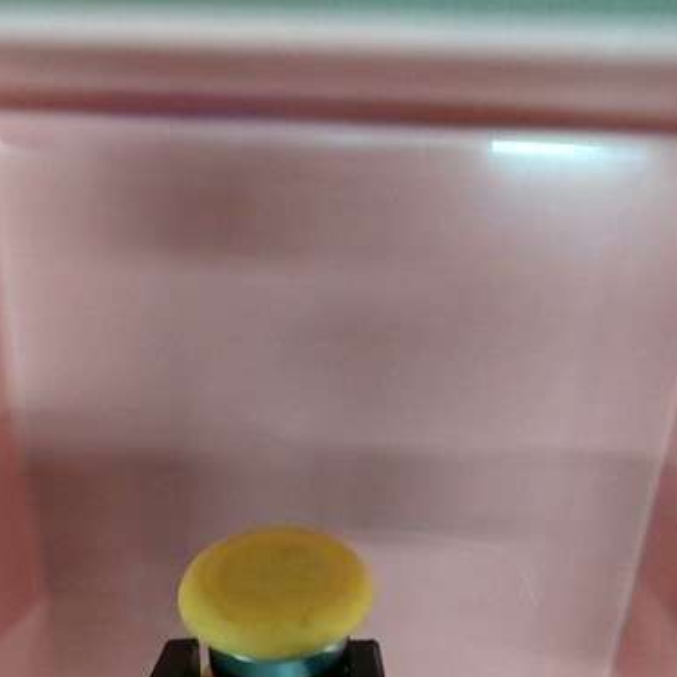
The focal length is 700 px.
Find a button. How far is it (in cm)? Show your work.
Location: (273, 620)
Edges: (177, 594), (372, 594)
Apparent size = 372 - 177 = 195 px
True size ≈ 4.0 cm
Depth = focal length × true size / apparent size = 700 × 4.0 / 195 = 14.4 cm
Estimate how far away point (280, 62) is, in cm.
12.7
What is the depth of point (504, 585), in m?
0.249
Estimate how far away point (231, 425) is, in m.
0.238
